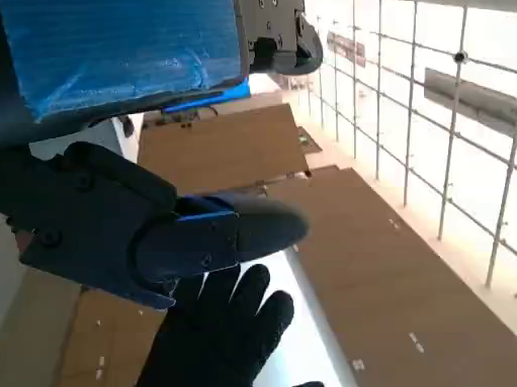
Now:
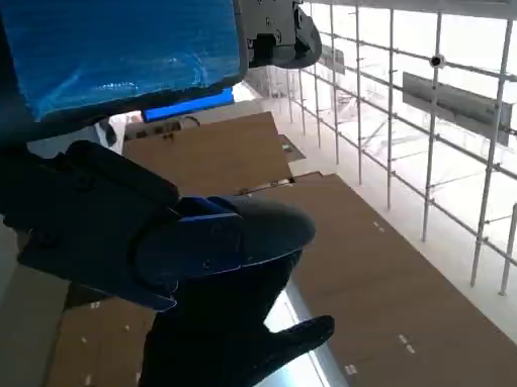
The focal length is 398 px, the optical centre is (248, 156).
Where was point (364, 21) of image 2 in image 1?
[387, 14]
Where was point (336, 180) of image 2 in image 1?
[352, 175]
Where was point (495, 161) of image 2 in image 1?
[516, 161]
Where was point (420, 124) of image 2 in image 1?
[440, 121]
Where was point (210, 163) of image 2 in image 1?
[227, 153]
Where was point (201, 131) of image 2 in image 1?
[219, 122]
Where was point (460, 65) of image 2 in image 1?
[485, 62]
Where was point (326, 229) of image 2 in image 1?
[340, 224]
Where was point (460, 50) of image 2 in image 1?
[486, 46]
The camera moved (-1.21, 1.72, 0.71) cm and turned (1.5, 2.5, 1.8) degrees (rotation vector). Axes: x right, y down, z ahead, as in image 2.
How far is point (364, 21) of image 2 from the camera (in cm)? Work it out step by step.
Match in image 1: (387, 14)
Lens distortion: small
With the camera's turn undone = (387, 14) rotated by (-1.5, -2.5, -1.8) degrees = (362, 24)
Shift in y = 24 - 21 = 3 px, too small to triangulate
Estimated depth ≈ 353.3 cm
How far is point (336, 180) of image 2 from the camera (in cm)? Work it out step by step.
Match in image 1: (352, 175)
Lens distortion: small
With the camera's turn undone = (352, 175) rotated by (-1.5, -2.5, -1.8) degrees = (334, 182)
Shift in x = 334 - 336 = -2 px, too small to triangulate
Estimated depth ≈ 353.0 cm
